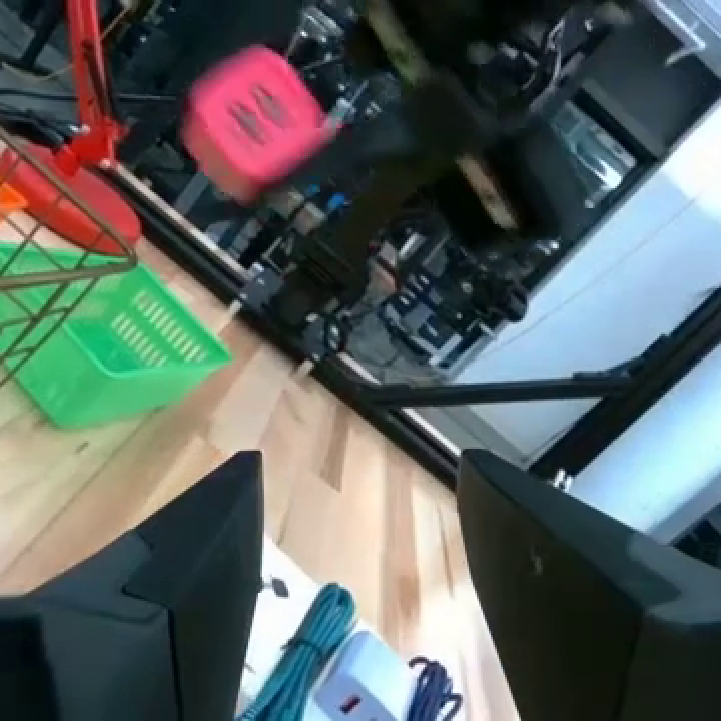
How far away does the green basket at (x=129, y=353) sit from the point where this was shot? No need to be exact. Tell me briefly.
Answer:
Maybe 50 centimeters.
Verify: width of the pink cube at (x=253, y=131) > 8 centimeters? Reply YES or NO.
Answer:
NO
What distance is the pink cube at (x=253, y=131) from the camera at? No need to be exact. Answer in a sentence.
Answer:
Its depth is about 20 centimeters.
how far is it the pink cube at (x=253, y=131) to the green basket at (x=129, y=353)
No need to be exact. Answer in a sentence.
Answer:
I'd say 33 centimeters.
